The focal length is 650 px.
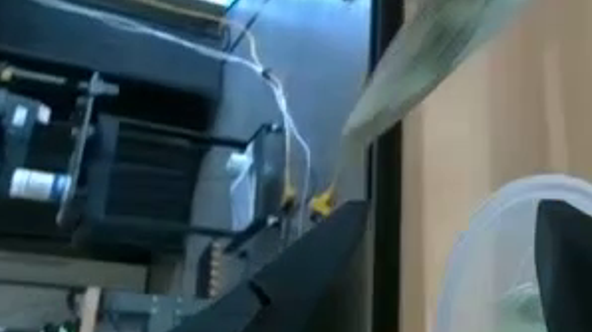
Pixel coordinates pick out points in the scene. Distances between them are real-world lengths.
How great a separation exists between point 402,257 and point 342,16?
8.949 ft

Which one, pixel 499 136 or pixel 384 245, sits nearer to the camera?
pixel 499 136

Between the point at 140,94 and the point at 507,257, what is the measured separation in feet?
14.52

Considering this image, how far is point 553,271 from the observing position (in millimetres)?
90

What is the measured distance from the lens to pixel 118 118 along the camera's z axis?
3.47 metres

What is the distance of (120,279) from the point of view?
4.39m

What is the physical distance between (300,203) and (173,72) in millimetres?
1915

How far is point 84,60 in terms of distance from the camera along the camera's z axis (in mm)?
4370

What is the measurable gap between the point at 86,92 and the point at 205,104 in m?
1.46

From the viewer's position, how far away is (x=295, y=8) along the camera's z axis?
3782 mm

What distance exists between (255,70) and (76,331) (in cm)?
194.8

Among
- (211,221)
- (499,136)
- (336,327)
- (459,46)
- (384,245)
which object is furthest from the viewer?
(211,221)

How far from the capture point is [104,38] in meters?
4.49

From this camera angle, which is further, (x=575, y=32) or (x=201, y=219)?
(x=201, y=219)

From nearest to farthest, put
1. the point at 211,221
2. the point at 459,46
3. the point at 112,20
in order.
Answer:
the point at 459,46, the point at 211,221, the point at 112,20

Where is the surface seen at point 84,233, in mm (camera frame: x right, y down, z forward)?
(-996, 314, 3254)

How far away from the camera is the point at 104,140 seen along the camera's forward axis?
10.980ft

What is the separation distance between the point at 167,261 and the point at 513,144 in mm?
4261

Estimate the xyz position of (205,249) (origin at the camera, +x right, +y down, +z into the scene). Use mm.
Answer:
(-531, 496, 4044)

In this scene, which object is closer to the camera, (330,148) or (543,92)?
(543,92)

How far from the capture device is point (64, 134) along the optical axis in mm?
3278

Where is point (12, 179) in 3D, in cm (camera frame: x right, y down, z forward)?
(-118.5, 5.0, 289.9)

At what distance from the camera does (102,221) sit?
3177mm
